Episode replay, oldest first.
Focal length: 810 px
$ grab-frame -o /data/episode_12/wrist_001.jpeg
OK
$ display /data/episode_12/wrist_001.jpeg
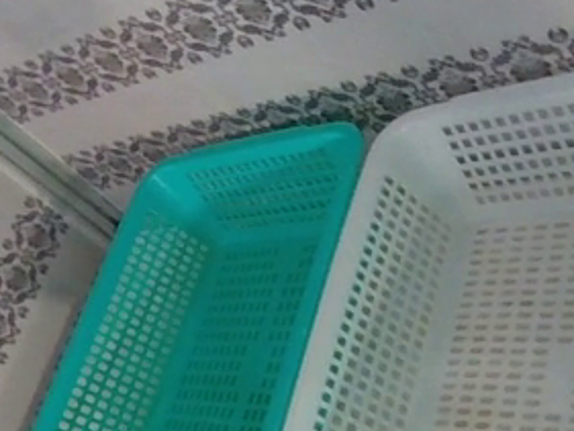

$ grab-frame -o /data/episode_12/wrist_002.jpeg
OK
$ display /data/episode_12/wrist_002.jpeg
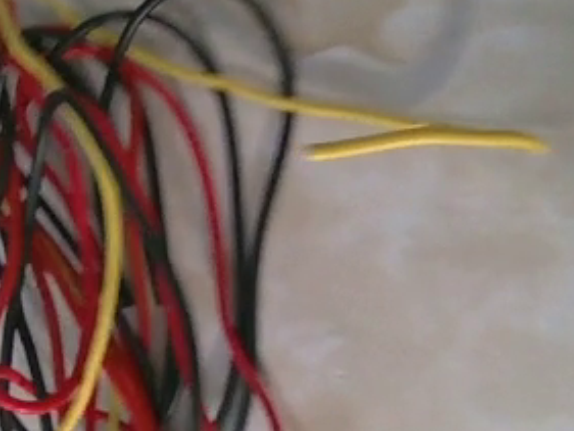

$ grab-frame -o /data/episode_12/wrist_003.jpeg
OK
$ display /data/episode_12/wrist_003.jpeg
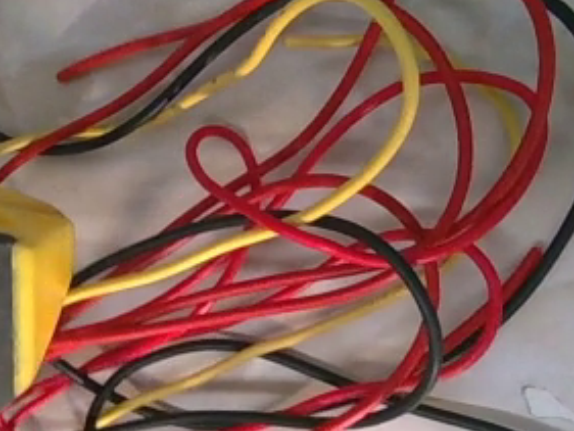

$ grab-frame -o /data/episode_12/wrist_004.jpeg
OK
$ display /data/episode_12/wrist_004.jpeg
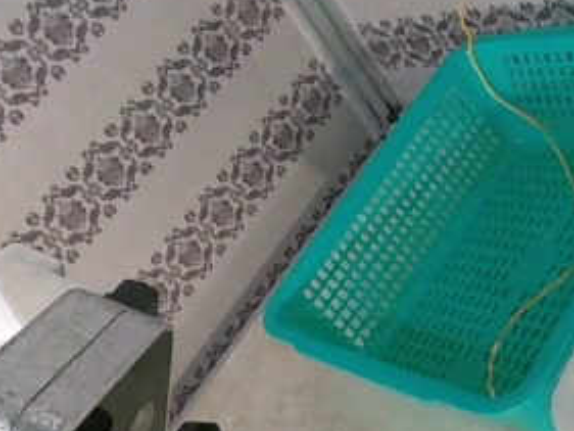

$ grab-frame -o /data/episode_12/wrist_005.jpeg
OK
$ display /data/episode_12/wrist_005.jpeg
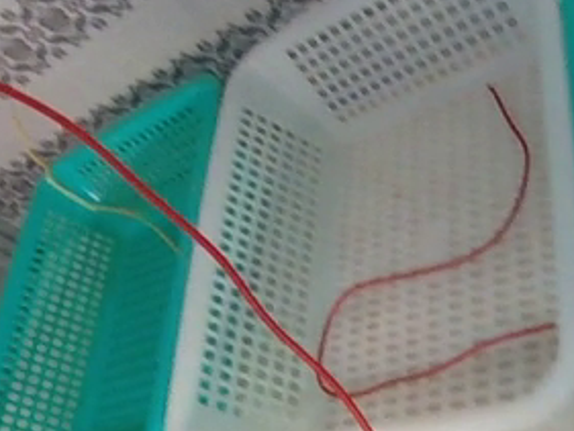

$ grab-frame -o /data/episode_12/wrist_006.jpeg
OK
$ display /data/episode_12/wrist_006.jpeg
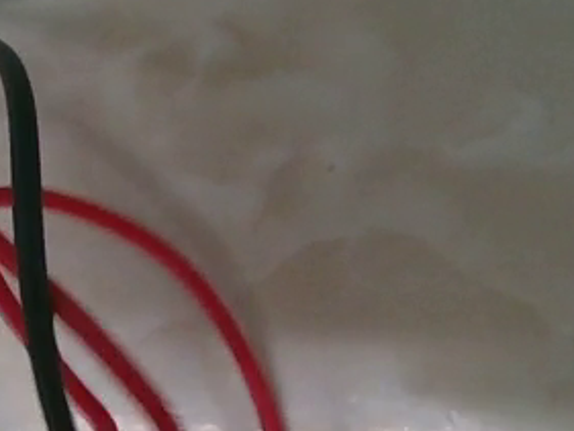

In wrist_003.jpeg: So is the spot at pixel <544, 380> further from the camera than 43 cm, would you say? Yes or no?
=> no
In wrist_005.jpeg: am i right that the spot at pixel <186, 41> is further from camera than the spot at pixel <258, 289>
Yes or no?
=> yes
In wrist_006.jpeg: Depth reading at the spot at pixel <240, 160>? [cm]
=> About 11.2 cm from the camera.
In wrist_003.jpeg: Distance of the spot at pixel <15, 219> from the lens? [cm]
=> 16.2 cm from the camera.
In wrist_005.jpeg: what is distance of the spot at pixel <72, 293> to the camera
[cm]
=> 77.6 cm from the camera.
